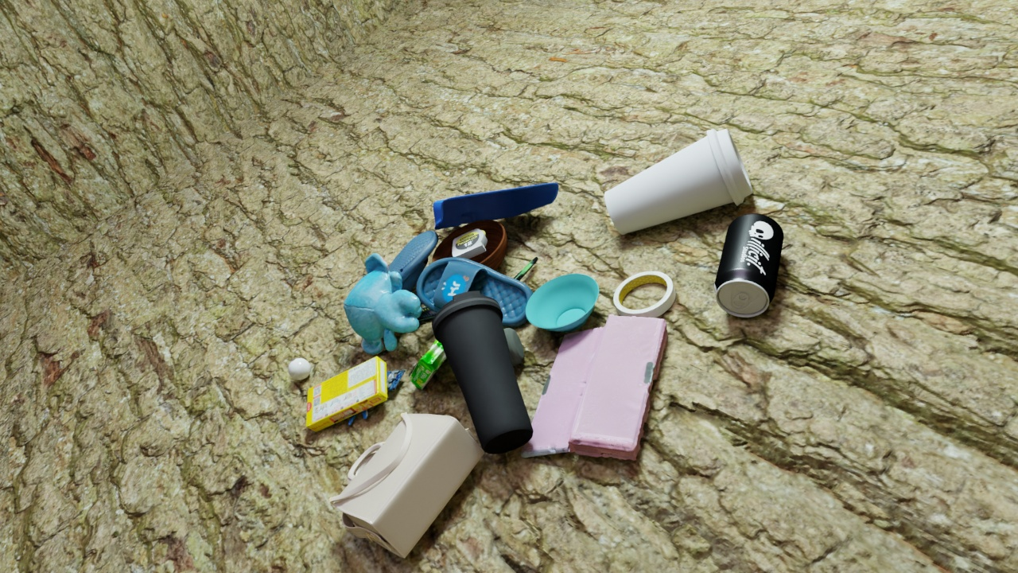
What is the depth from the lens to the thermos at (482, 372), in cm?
103.0
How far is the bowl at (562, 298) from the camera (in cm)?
115.0
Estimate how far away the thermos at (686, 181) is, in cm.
122.0
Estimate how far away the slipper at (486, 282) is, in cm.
122.7
